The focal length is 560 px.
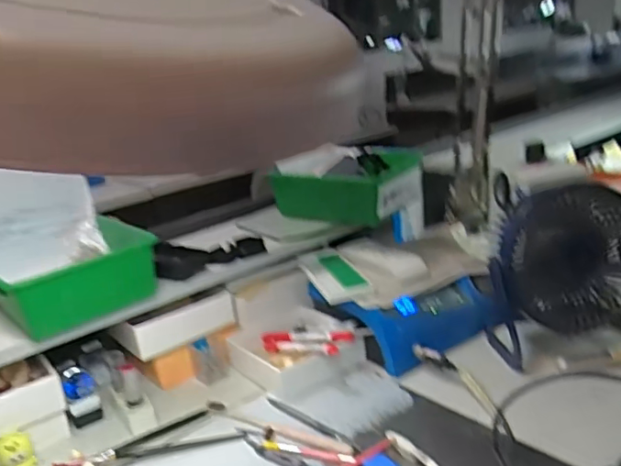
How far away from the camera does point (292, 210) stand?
79.2 centimetres

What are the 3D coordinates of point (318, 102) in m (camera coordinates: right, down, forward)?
(0.002, -0.046, 0.209)

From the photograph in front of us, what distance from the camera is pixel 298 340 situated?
672 mm

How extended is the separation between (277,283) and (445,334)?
346mm

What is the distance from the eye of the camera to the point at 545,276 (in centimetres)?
65.6

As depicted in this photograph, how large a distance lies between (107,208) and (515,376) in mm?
1355

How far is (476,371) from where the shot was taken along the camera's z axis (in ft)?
2.159

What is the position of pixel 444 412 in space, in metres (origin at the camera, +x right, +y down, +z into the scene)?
(0.136, 0.185, 0.574)

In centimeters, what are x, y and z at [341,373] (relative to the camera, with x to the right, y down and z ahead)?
(3.5, 16.5, 64.8)

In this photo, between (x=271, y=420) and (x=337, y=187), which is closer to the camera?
(x=271, y=420)

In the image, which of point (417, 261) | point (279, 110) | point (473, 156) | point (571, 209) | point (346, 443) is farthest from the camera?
point (473, 156)

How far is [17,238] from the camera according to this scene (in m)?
0.624

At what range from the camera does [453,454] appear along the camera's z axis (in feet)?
1.774

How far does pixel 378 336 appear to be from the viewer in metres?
0.642

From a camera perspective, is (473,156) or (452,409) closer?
(452,409)

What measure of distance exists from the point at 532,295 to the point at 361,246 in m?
0.221

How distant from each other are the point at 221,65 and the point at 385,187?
1.742 ft

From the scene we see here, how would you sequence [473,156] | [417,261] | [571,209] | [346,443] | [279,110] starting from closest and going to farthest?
[279,110], [346,443], [571,209], [417,261], [473,156]

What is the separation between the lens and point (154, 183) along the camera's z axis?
1.742m

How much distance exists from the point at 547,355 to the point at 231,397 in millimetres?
356

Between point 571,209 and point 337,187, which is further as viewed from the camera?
point 337,187

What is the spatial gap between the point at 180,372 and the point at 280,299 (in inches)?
12.02

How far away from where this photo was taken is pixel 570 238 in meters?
0.625
